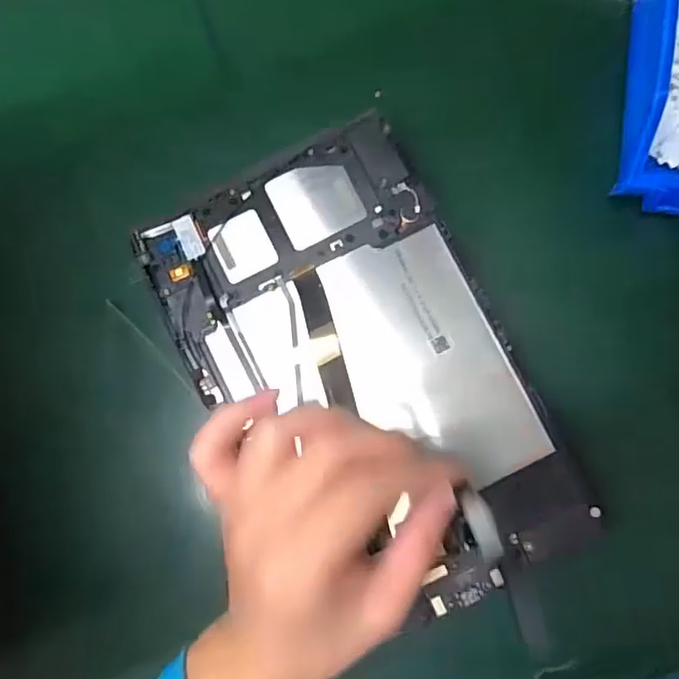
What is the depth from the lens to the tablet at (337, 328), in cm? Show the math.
Edges: (245, 175), (480, 599)
Actual size parallel to the image plane ~ 24.1 cm
Size in the image = sqrt((480 - 245)**2 + (599 - 175)**2) = 485 px
Focal length ~ 570 px
Distance from the camera = focal length * actual size / size in the image = 570 * 24.1 / 485 = 28.3 cm
